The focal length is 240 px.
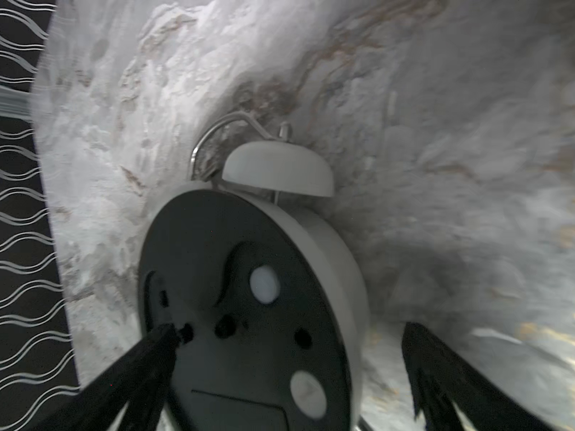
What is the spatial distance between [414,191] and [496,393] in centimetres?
6.6

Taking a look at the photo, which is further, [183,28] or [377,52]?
[183,28]

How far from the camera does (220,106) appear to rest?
0.538 ft

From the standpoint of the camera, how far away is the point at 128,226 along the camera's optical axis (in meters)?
0.252

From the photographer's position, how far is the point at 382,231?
111 millimetres

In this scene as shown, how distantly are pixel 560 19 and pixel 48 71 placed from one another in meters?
0.567

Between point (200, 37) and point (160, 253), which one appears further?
point (200, 37)

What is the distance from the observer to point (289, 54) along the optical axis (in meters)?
0.131

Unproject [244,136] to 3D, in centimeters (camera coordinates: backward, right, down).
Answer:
(-15.4, -2.8, -4.8)

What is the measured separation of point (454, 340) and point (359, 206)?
0.063 metres

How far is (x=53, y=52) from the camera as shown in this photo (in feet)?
1.150

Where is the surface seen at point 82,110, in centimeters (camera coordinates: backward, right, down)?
(-30.2, -25.9, -12.5)

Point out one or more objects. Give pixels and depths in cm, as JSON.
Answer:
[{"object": "grey marble tabletop", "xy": [474, 149], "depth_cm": 9.0}]

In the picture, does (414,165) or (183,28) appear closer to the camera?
(414,165)

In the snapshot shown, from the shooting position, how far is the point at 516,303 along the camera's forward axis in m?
0.087

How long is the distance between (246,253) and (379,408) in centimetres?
9.8

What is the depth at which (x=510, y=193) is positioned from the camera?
0.085 meters

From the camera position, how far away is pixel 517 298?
0.087m
